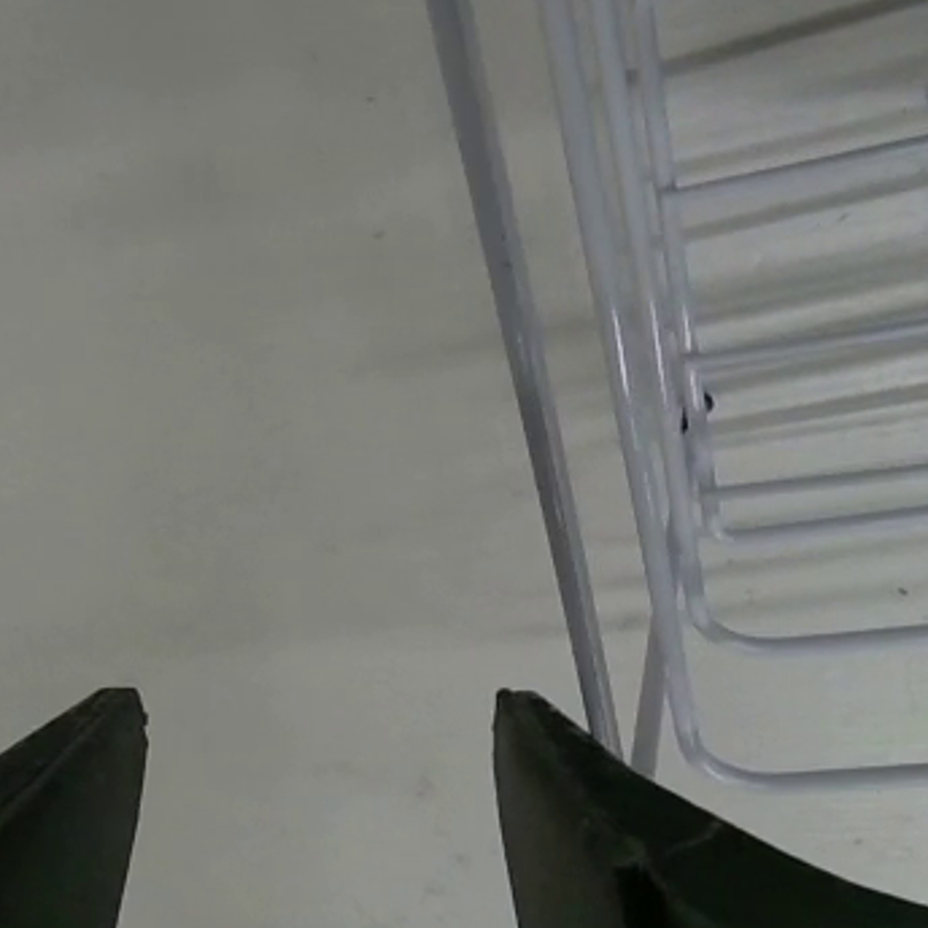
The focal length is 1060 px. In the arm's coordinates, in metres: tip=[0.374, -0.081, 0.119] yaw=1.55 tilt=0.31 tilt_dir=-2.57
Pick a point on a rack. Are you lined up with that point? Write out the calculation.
Rack: at (600, 28)
Going straight down, the gripper lands at: (409, 396)
Gap right in the image ~ 0.032 m
Gap up in the image ~ 0.074 m
Image right, in the arm's axes = (cos(yaw), sin(yaw)) = (cos(1.55), sin(1.55)) = (0.021, 1.000)
Image up, in the arm's axes = (-sin(yaw), cos(yaw)) = (-1.000, 0.021)
Move = gap right * image right + gap up * image up = 0.032 * (0.021, 1.000) + 0.074 * (-1.000, 0.021) = (-0.073, 0.034) m
Goal = tip + move = (0.374, -0.081) + (-0.073, 0.034) = (0.301, -0.047) m
Distance to move = sqrt((-0.073)**2 + 0.034**2) = 0.081 m
Lined up (within 0.02 m)? 0.081 >= 0.02, so no
